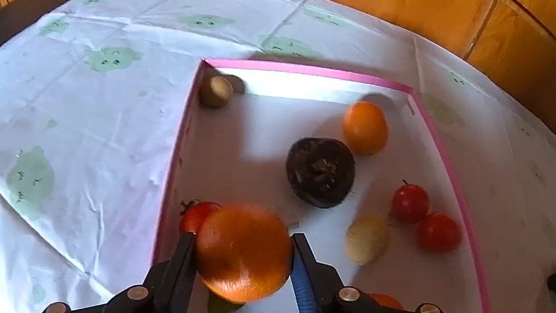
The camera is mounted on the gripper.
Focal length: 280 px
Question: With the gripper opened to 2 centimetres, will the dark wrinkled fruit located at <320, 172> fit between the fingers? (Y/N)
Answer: N

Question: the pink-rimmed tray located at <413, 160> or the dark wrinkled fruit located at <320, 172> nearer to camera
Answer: the dark wrinkled fruit

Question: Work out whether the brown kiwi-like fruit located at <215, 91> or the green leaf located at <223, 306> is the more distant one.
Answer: the brown kiwi-like fruit

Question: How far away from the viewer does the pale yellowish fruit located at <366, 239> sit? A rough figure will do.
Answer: 13 centimetres

